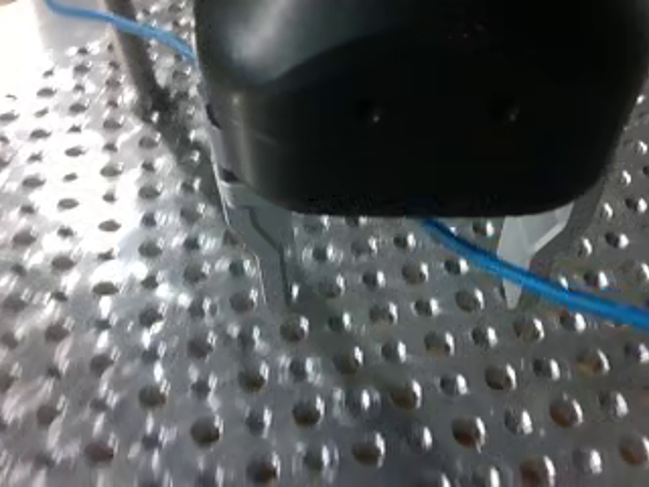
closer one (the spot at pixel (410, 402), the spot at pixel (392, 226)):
the spot at pixel (410, 402)
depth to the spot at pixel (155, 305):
20 centimeters
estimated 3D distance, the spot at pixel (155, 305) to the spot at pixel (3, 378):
5 centimeters
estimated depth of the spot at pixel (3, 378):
19 centimeters
